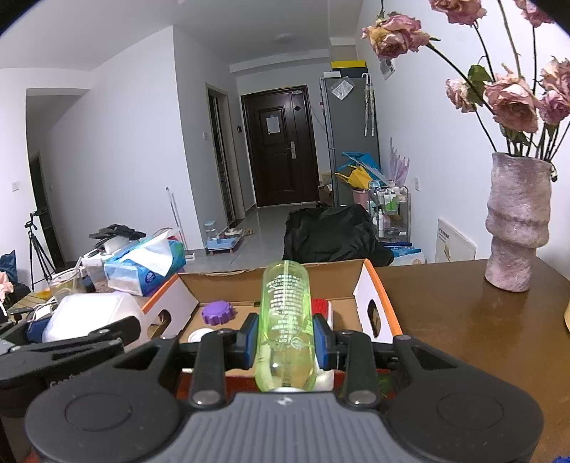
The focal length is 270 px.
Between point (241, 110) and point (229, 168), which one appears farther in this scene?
point (241, 110)

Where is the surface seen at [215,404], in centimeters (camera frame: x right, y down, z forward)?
(-1.6, 3.4, 5.4)

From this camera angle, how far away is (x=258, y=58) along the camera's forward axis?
3499 millimetres

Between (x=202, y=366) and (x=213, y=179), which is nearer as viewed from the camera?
(x=202, y=366)

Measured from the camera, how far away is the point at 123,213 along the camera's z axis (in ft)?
8.961

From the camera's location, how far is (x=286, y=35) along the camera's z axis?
2.735 meters

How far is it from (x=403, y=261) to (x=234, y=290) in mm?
1384

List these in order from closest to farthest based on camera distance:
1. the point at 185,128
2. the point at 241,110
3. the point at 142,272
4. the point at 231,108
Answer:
1. the point at 142,272
2. the point at 185,128
3. the point at 231,108
4. the point at 241,110

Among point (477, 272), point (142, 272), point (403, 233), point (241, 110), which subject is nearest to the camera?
point (142, 272)

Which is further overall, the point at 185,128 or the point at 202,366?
the point at 185,128

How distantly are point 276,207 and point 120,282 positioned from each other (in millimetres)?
4381

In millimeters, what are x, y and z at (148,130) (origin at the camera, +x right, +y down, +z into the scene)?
(-1476, -1361, 2331)

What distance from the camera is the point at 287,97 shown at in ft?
13.064

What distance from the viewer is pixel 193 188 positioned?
2.634m

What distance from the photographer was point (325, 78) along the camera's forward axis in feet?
7.771

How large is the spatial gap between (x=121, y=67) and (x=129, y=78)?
245 millimetres

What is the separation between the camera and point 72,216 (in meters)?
2.847

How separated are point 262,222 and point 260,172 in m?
1.229

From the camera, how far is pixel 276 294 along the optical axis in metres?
0.142

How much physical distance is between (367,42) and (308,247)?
91.42 inches

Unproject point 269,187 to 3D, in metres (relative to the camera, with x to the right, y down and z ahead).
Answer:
(-0.302, -1.249, 4.681)

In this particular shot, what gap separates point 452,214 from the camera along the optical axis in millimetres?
1120

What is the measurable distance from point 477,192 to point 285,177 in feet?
13.038
